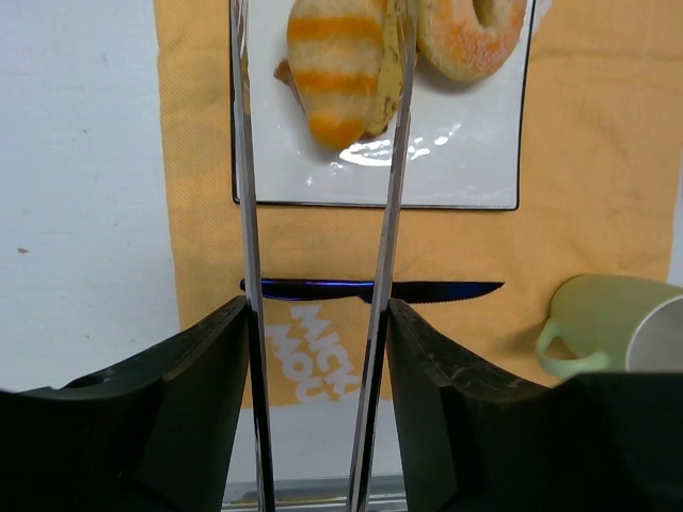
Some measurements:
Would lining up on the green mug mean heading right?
Yes.
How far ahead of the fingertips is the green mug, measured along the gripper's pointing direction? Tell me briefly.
Estimated 6.1 cm.
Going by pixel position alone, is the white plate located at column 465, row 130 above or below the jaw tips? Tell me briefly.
The white plate located at column 465, row 130 appears above the jaw tips in the picture.
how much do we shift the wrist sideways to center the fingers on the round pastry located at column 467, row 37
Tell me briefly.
Looks like 8.8 cm to the right.
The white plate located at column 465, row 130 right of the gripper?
Yes.
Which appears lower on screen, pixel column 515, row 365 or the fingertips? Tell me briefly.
In the picture, pixel column 515, row 365 appears lower than the fingertips.
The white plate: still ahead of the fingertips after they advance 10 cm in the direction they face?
Yes.
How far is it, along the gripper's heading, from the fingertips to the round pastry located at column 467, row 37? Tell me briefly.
Roughly 19.1 cm ahead of the tips.
